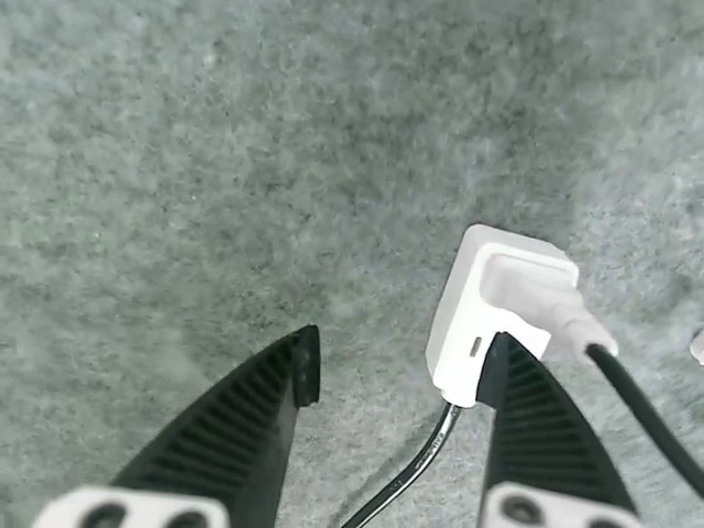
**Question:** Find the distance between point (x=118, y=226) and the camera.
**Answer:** Approx. 15.2 cm

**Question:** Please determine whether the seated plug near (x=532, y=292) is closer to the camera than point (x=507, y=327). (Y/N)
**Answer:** Y

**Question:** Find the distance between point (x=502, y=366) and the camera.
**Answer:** Approx. 11.4 cm

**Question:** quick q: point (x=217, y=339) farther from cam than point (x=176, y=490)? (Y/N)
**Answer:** Y

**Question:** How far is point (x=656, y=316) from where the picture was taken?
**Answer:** Approx. 16.4 cm

